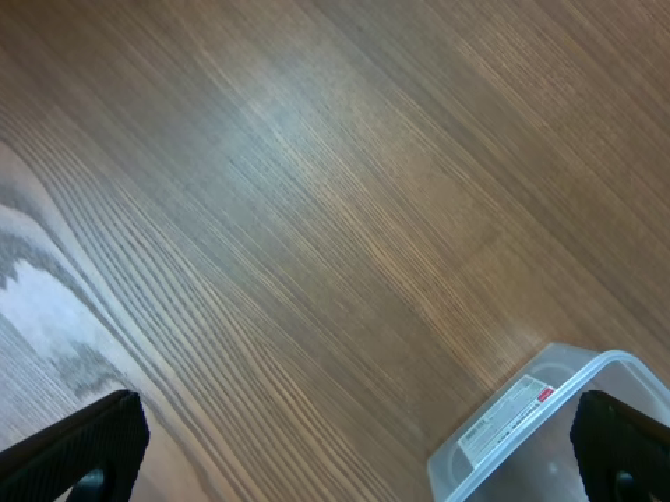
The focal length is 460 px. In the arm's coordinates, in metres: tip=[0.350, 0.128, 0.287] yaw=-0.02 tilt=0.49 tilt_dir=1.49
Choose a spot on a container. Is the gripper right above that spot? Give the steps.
Container: pixel (522, 427)
Spot straight below the gripper: (351, 301)
Error right in the image ≈ 0.116 m
Error up in the image ≈ -0.077 m
Image right, in the arm's axes = (cos(yaw), sin(yaw)) = (cos(-0.02), sin(-0.02)) = (1.000, -0.020)
Image up, in the arm's axes = (-sin(yaw), cos(yaw)) = (0.020, 1.000)
Move = error right × image right + error up × image up = 0.116 × (1.000, -0.020) + (-0.077) × (0.020, 1.000) = (0.114, -0.079) m
New position = tip + move = (0.350, 0.128) + (0.114, -0.079) = (0.464, 0.049) m
Distance to move = √(0.114² + (-0.079)²) = 0.139 m
Lined up (within 0.02 m)? 0.139 ≥ 0.02, so no
